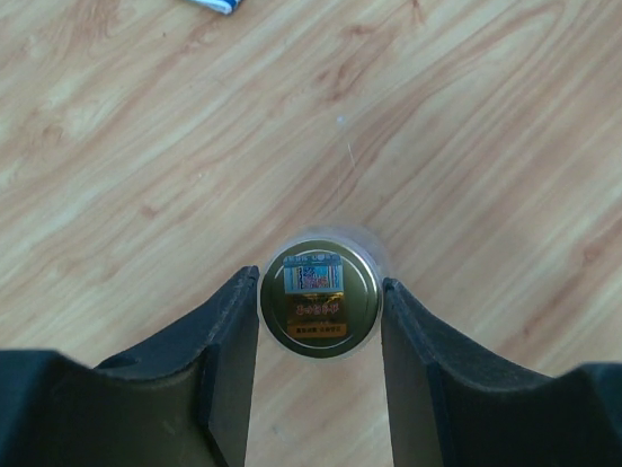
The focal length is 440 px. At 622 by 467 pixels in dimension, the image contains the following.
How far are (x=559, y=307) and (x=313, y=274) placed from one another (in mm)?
159

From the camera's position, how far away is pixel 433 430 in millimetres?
64

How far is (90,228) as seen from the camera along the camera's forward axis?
0.807 ft

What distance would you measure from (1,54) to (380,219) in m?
0.249

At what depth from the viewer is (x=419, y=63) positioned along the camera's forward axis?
253mm

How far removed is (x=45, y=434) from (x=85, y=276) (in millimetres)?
230

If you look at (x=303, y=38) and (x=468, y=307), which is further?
(x=303, y=38)

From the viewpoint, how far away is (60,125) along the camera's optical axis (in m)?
0.259

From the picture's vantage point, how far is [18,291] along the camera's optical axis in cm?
24.2

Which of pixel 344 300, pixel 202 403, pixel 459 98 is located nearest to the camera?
pixel 202 403

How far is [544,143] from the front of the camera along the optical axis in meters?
0.240

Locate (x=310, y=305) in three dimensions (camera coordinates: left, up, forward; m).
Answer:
(0.000, -0.022, 0.134)

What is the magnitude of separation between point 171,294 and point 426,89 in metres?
0.182

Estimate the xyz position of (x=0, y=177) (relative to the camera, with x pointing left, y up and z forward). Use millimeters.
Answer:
(177, 32, 255)

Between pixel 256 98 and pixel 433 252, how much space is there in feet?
0.434

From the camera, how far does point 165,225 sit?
244 millimetres

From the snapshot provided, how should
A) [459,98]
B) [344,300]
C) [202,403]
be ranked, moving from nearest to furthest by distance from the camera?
[202,403]
[344,300]
[459,98]

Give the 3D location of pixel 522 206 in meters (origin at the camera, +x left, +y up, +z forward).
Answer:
(-0.115, 0.014, 0.235)

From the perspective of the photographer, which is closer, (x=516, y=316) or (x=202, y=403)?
(x=202, y=403)

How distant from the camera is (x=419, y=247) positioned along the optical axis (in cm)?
23.4

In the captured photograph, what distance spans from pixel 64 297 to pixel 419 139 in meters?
0.212

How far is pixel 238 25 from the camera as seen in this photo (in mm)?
264

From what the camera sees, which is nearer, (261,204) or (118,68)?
(261,204)
